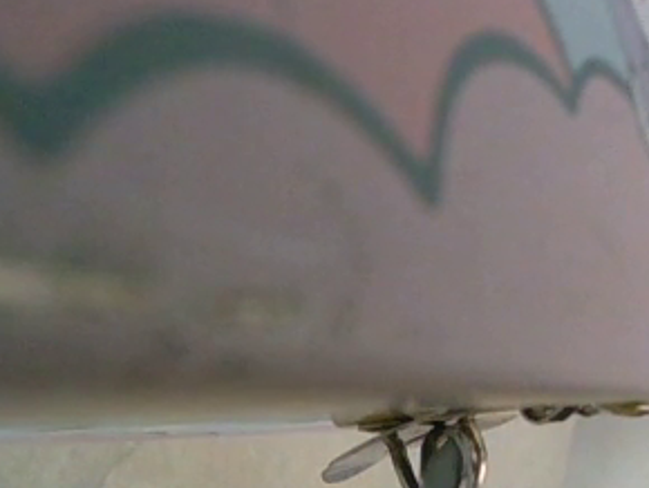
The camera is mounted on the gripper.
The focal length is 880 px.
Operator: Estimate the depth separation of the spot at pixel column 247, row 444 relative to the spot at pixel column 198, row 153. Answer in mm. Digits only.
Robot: 174
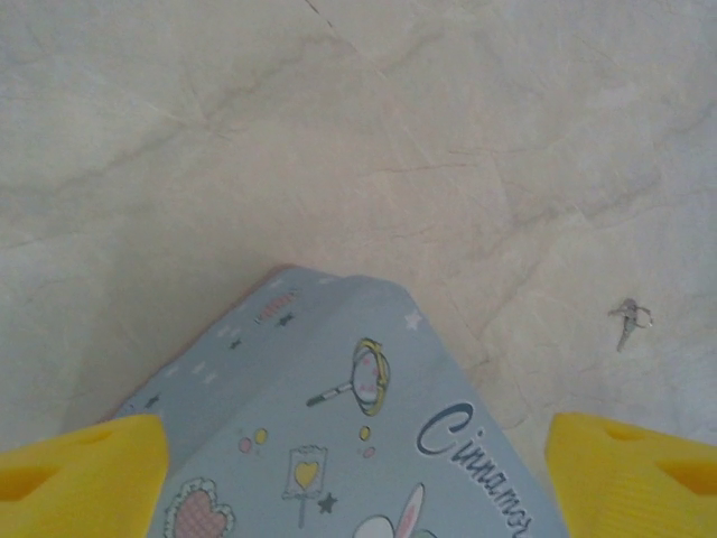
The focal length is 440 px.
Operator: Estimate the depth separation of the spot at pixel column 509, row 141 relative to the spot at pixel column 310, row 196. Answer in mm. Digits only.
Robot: 53
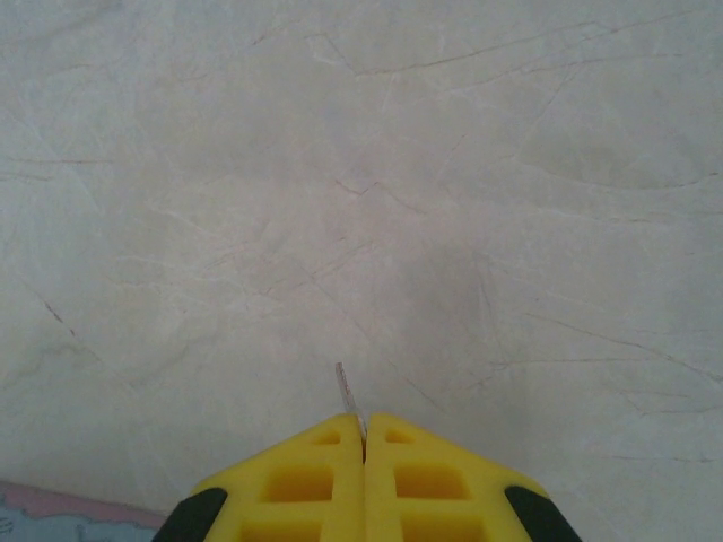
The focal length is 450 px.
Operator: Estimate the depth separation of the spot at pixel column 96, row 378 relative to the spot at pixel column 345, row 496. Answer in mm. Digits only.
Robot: 101
